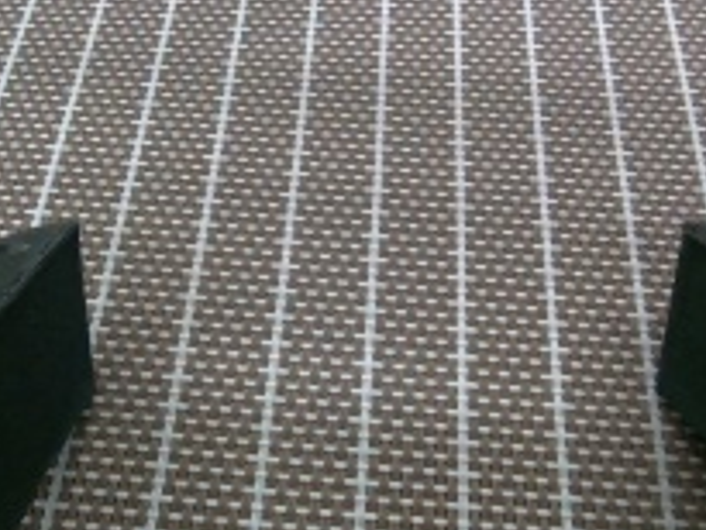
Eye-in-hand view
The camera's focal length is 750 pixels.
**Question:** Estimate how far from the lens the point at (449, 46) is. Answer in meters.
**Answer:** 0.130 m

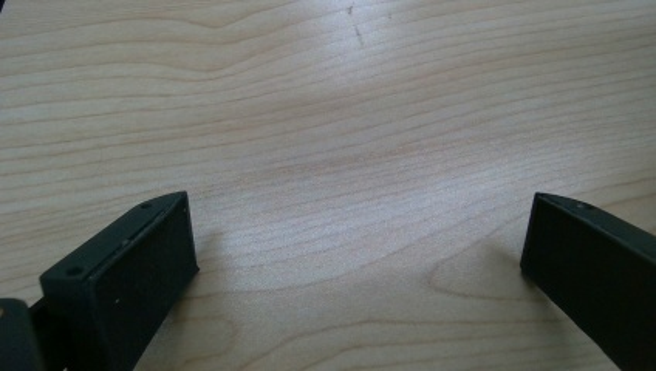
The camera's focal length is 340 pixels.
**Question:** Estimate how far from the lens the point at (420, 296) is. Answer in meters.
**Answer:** 0.092 m

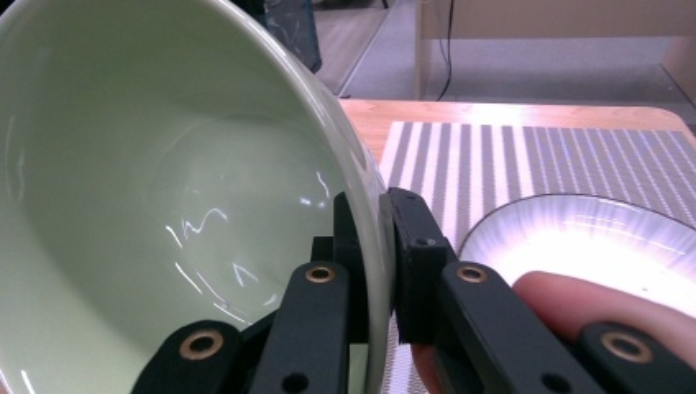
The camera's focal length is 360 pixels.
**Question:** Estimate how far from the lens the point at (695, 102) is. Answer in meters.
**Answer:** 1.492 m

